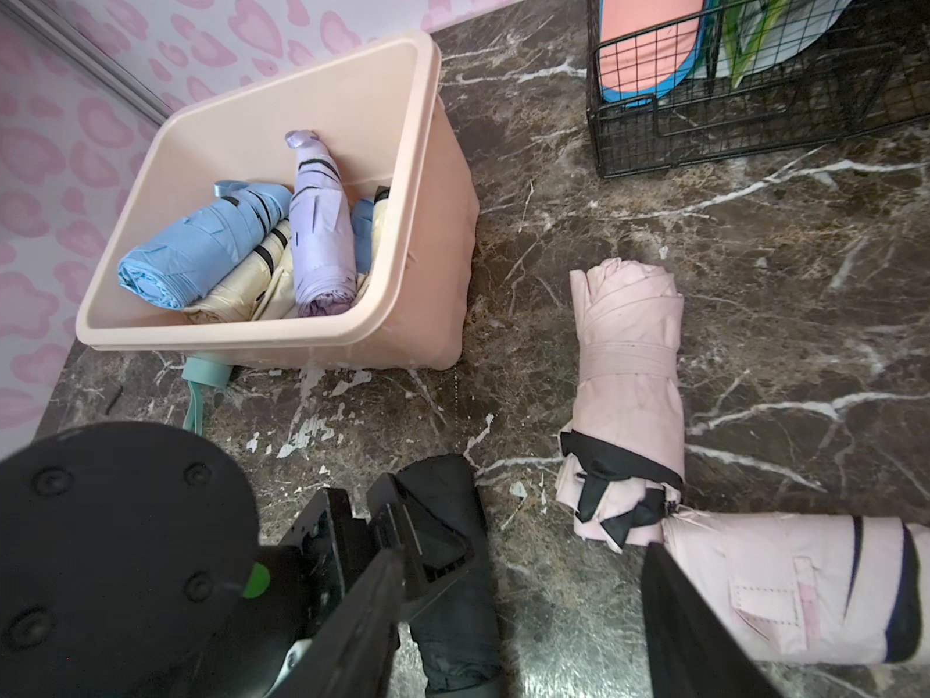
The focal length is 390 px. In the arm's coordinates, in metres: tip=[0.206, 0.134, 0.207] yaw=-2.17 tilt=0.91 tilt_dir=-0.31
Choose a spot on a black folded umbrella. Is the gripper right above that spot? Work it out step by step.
Black folded umbrella: pixel (458, 611)
Spot straight below the gripper: (608, 545)
Error right in the picture ~ -0.092 m
Error up in the picture ~ -0.036 m
Picture right, in the arm's axes = (cos(yaw), sin(yaw)) = (cos(-2.17), sin(-2.17)) = (-0.564, -0.826)
Picture up, in the arm's axes = (-sin(yaw), cos(yaw)) = (0.826, -0.564)
Move = error right * picture right + error up * picture up = -0.092 * (-0.564, -0.826) + (-0.036) * (0.826, -0.564) = (0.022, 0.096) m
New position = tip + move = (0.206, 0.134) + (0.022, 0.096) = (0.228, 0.230) m
Distance to move = sqrt(0.022**2 + 0.096**2) = 0.098 m
Lined up (within 0.02 m)? 0.098 >= 0.02, so no
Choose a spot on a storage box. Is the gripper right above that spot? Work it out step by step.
Storage box: pixel (259, 339)
Spot straight below the gripper: (608, 545)
Error right in the picture ~ -0.172 m
Error up in the picture ~ 0.103 m
Picture right, in the arm's axes = (cos(yaw), sin(yaw)) = (cos(-2.17), sin(-2.17)) = (-0.564, -0.826)
Picture up, in the arm's axes = (-sin(yaw), cos(yaw)) = (0.826, -0.564)
Move = error right * picture right + error up * picture up = -0.172 * (-0.564, -0.826) + 0.103 * (0.826, -0.564) = (0.182, 0.084) m
New position = tip + move = (0.206, 0.134) + (0.182, 0.084) = (0.388, 0.218) m
Distance to move = sqrt(0.182**2 + 0.084**2) = 0.200 m
Lined up (within 0.02 m)? 0.200 >= 0.02, so no
